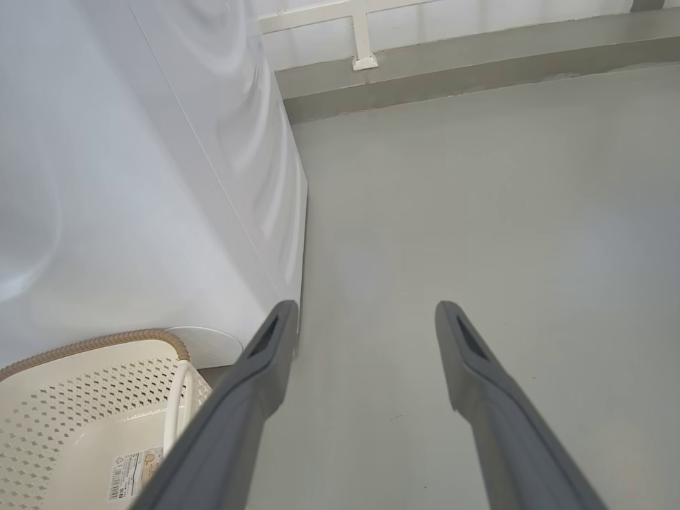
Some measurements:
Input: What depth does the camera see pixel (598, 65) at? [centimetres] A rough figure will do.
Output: roughly 89 centimetres
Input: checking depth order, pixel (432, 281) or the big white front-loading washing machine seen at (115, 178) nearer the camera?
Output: the big white front-loading washing machine seen at (115, 178)
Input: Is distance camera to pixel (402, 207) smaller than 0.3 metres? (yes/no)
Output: no
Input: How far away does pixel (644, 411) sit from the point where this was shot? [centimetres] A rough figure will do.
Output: roughly 34 centimetres
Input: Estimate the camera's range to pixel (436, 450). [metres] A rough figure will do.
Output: roughly 0.36 metres
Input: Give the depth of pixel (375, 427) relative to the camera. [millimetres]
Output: roughly 397 millimetres
